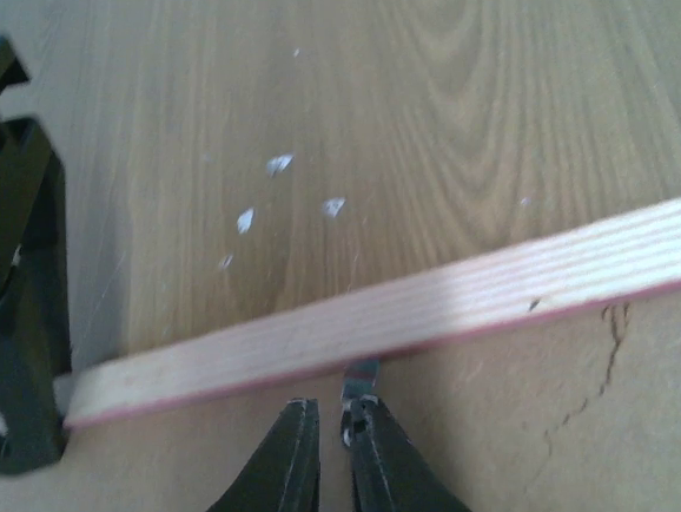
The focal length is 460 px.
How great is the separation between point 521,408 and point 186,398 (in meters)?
0.089

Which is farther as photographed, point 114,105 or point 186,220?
point 114,105

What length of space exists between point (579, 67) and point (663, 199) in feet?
0.130

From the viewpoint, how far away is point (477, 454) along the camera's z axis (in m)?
0.095

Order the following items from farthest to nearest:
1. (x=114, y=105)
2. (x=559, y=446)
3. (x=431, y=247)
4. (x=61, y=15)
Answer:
(x=61, y=15) → (x=114, y=105) → (x=431, y=247) → (x=559, y=446)

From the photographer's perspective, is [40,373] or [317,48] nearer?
[40,373]

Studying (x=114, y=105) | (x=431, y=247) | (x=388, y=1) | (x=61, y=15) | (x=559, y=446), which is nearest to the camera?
(x=559, y=446)

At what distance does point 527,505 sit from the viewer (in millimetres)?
89

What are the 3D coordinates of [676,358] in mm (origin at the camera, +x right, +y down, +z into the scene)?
(63, 19, 86)

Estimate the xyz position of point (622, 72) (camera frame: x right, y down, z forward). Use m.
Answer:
(0.066, -0.043, 0.110)

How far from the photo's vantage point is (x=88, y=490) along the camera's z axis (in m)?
0.140

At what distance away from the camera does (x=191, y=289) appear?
0.486ft

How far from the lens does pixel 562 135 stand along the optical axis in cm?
11.1

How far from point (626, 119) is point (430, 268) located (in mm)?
56

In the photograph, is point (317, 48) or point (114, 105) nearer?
point (317, 48)

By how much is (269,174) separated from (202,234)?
0.030 m

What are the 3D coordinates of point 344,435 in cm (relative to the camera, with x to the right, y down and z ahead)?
(0.1, 4.1, 10.5)

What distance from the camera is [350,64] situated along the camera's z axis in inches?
5.80

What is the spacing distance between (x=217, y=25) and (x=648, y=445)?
19.3 centimetres

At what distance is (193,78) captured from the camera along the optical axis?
0.181 meters

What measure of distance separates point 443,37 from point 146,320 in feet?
0.423

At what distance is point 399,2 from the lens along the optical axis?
14.6 cm

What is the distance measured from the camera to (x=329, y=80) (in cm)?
14.9
